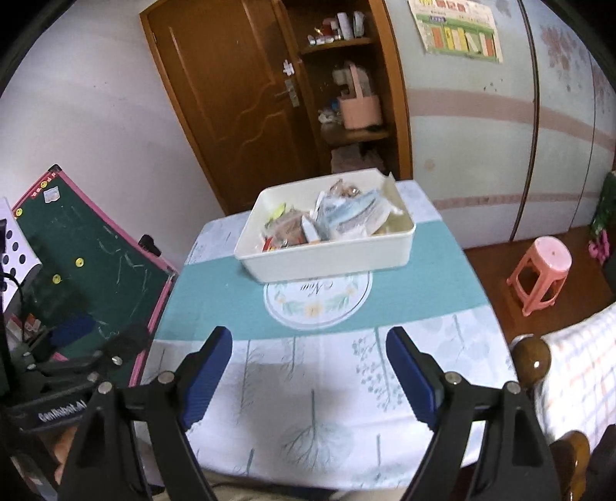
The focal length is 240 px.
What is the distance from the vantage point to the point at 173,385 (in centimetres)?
7.1

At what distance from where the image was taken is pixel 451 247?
0.398 metres

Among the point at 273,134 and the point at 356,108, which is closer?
the point at 356,108

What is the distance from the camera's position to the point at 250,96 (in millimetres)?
1174

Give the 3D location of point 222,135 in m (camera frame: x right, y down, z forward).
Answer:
(-0.594, -0.892, 1.368)

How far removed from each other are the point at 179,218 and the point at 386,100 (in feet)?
4.227

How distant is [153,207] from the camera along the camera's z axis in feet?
3.489

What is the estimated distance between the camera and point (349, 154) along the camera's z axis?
1.238 meters

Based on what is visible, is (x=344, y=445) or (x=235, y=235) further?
(x=235, y=235)

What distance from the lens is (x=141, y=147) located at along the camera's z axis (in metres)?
0.940

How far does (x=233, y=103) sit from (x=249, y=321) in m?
1.447

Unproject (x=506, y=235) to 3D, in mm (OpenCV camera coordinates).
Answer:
(1212, -185, 1058)

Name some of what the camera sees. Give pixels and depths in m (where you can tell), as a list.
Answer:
- round printed emblem (317, 298): 0.403 m
- pink stool (543, 269)

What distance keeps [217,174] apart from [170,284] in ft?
3.688

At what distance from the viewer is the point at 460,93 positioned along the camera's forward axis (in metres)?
0.590

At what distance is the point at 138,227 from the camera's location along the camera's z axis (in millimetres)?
954

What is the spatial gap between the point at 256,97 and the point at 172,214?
89.5cm

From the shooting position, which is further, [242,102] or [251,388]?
[242,102]
